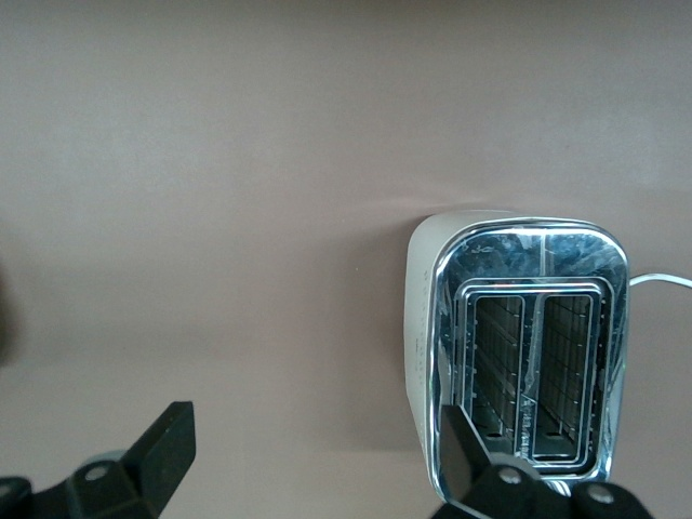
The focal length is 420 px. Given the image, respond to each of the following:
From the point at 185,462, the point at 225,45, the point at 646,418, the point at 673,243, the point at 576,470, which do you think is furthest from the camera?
the point at 646,418

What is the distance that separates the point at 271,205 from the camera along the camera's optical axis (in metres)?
0.48

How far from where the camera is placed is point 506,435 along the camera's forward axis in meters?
0.35

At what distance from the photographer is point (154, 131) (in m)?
0.47

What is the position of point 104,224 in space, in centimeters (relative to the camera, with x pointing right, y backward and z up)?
(-28.7, -48.6, 4.3)

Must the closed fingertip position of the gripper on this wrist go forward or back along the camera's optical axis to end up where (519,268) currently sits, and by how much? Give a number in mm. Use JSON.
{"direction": "forward", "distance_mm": 142}

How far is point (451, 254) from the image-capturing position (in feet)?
1.01

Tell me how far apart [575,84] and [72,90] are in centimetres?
55.8

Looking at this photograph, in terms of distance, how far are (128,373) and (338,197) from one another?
0.34 meters

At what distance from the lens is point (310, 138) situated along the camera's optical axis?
0.47 meters

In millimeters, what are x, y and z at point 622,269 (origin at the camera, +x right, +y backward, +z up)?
(199, -303, -6)

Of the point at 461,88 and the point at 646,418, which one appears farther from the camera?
the point at 646,418

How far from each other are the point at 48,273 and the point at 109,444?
230mm

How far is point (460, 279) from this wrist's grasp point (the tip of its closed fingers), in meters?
0.18

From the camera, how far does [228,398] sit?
51.8cm

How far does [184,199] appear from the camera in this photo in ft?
1.58

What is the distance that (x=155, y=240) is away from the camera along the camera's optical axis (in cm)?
48.8

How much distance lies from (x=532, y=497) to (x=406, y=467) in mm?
480

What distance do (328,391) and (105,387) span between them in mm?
278

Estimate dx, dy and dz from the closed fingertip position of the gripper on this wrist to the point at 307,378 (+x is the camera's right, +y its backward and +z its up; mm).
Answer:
(-41, -349, -85)

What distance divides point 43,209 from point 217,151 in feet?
0.71

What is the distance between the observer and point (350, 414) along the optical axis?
52.0 centimetres

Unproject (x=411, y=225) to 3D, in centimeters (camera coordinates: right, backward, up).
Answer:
(7.1, -48.3, 4.1)

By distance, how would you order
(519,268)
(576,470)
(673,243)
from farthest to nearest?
1. (673,243)
2. (576,470)
3. (519,268)

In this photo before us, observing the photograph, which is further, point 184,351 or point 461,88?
point 184,351

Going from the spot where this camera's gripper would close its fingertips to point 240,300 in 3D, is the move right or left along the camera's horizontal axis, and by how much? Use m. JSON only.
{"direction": "left", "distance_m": 0.119}

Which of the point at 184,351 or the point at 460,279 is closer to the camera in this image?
the point at 460,279
